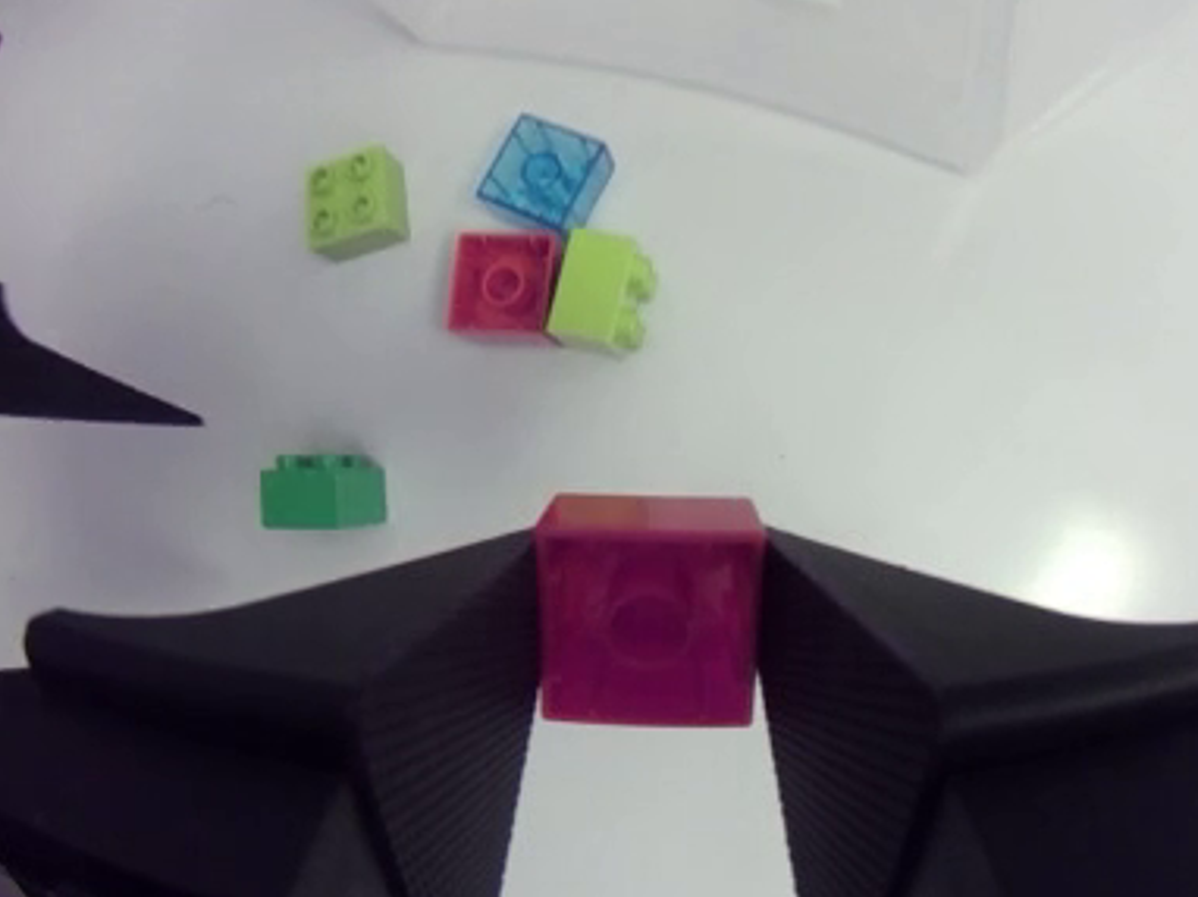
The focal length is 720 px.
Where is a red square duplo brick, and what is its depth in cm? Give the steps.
Pixel: (503, 271)
Opposite edges: (497, 337), (509, 234)
Size in the image = √((509 − 497)² + (337 − 234)²) = 104 px
Physical size ≈ 3.2 cm
Depth = focal length × physical size / size in the image = 720 × 3.2 / 104 = 22.2 cm
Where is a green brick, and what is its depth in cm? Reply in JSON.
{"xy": [355, 189], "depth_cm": 22.6}
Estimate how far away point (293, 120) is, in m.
0.26
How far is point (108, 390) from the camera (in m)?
0.14
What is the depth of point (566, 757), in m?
0.21
